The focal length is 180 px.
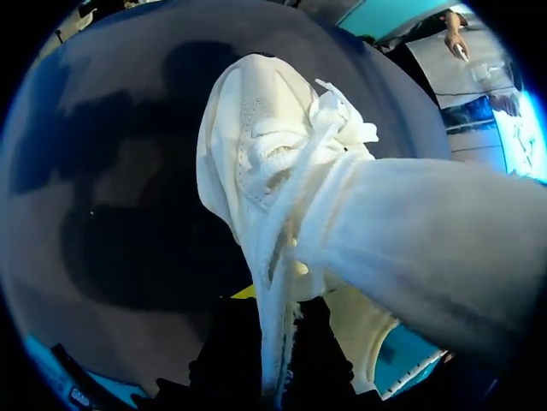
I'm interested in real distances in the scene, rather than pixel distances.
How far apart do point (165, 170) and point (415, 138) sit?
18.07 inches

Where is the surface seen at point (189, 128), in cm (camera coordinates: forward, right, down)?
(14.1, -7.6, -7.4)

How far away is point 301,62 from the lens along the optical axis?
0.598 ft

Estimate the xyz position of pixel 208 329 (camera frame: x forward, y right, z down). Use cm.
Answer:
(14.6, -6.4, 12.0)

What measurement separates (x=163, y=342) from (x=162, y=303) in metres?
0.05

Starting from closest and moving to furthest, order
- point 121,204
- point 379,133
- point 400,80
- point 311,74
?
1. point 121,204
2. point 311,74
3. point 379,133
4. point 400,80

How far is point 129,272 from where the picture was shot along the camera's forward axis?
0.398 ft

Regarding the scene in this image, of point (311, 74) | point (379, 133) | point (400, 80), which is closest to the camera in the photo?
point (311, 74)

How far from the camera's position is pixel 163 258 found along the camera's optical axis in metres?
0.14

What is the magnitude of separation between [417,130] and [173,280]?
1.725 ft

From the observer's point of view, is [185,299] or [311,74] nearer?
[185,299]

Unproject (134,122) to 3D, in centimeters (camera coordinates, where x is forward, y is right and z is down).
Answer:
(12.1, -13.2, -8.4)

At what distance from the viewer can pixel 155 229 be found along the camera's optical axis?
132mm

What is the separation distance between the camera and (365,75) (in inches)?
9.04

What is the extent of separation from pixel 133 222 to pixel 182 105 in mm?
117

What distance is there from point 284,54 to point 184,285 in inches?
11.53

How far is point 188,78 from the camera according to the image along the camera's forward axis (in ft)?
0.45

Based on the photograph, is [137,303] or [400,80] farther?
[400,80]

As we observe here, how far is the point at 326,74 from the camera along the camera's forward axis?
0.646 feet

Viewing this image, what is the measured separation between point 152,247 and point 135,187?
0.178ft

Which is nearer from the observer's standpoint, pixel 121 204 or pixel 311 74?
pixel 121 204

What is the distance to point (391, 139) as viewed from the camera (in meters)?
0.24

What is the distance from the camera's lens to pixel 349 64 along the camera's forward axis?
0.712ft
